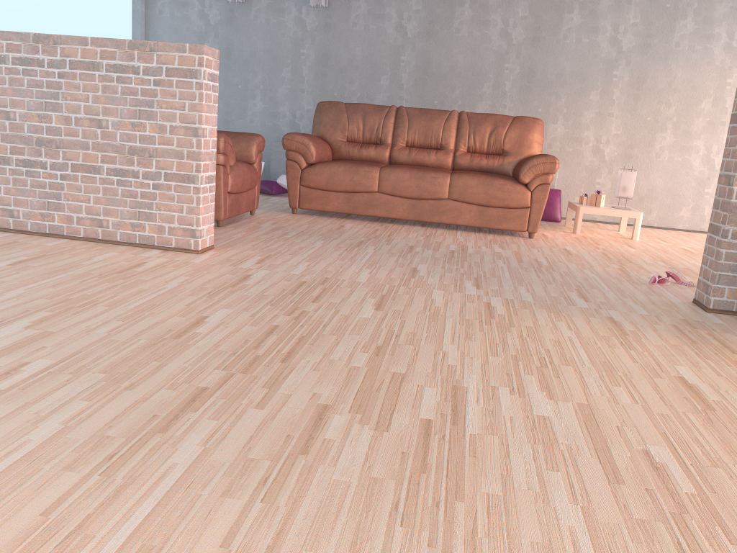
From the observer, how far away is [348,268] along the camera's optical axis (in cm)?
336

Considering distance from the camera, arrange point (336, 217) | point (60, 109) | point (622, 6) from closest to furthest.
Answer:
1. point (60, 109)
2. point (336, 217)
3. point (622, 6)

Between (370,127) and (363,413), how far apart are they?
440cm

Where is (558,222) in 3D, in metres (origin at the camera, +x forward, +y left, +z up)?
(6.26, -1.87, 0.53)

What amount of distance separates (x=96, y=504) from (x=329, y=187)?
163 inches

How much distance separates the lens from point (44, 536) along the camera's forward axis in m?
1.06

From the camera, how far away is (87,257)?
3.09 m

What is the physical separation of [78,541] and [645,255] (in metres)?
4.44

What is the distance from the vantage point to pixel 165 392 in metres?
1.66

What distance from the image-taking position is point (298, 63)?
6.70m

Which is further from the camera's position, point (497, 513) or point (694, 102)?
point (694, 102)

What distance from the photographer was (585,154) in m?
6.45

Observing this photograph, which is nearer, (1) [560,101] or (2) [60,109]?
(2) [60,109]

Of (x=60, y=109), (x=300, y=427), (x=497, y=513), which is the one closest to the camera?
(x=497, y=513)

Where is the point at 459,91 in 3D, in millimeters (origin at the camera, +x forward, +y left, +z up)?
(6510, -929, 1883)

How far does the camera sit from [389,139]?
18.6 feet

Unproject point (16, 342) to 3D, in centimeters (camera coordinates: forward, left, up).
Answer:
(192, 106, -20)

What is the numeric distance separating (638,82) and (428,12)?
2172mm

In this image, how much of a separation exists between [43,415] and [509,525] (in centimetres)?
106

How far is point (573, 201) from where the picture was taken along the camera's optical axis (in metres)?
5.99

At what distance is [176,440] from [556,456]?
34.3 inches

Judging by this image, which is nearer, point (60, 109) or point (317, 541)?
point (317, 541)

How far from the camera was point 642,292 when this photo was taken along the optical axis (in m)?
3.37
